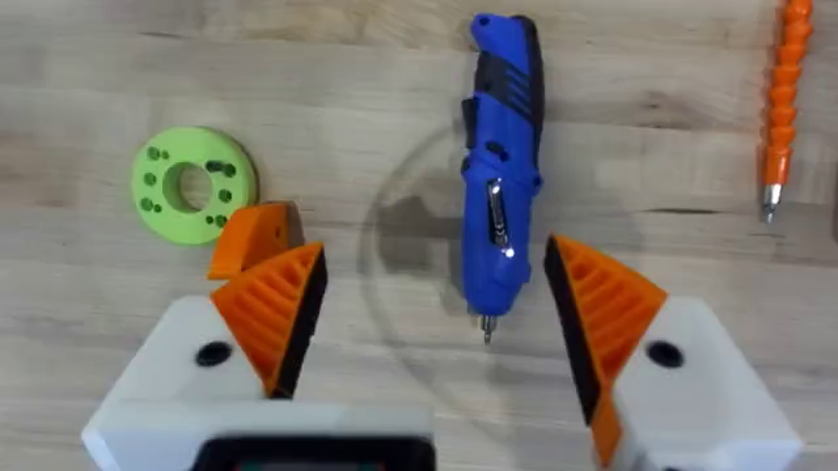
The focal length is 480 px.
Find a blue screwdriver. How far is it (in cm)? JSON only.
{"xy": [504, 105], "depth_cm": 31.2}
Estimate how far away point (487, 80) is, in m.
0.314
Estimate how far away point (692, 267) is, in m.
0.355
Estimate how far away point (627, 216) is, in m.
0.353
